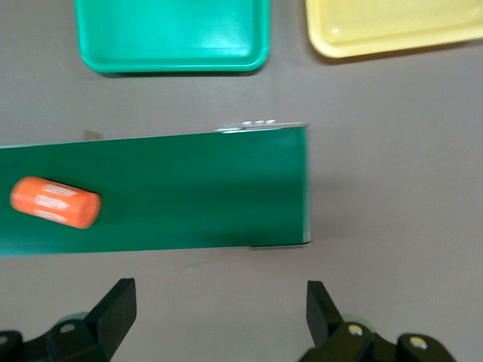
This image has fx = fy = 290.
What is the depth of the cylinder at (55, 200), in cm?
35.9
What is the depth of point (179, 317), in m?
0.49
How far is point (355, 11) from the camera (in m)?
0.38
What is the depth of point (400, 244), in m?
0.45
